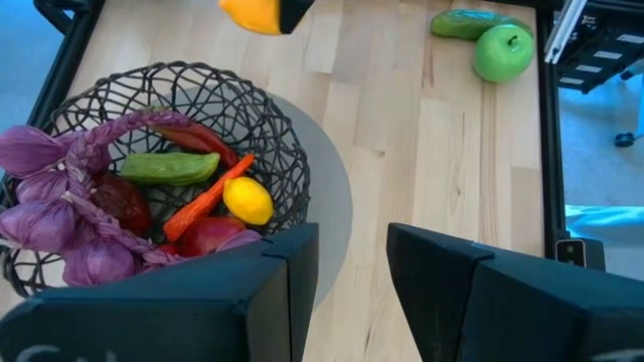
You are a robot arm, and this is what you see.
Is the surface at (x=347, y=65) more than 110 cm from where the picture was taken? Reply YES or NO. NO
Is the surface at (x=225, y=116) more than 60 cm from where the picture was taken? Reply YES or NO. NO
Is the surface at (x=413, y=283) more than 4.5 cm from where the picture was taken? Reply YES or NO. YES
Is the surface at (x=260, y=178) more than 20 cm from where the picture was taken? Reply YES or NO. YES
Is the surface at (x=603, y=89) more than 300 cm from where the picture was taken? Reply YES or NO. NO
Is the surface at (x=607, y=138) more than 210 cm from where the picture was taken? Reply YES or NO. NO
